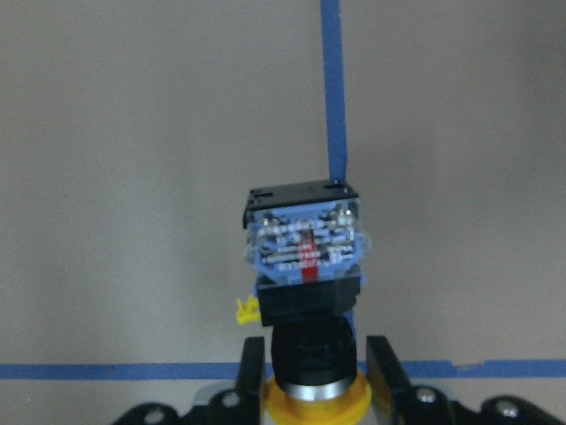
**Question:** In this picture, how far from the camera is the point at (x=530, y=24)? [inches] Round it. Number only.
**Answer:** 8

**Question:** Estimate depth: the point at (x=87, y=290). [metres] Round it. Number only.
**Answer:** 0.24

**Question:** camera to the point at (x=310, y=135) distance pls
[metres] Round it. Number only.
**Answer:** 0.21

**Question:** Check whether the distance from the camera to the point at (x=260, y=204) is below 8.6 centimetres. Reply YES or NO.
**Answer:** NO

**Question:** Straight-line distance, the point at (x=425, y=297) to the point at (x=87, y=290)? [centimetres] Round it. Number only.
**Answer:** 19

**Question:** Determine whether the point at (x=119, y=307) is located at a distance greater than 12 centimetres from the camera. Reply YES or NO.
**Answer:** YES

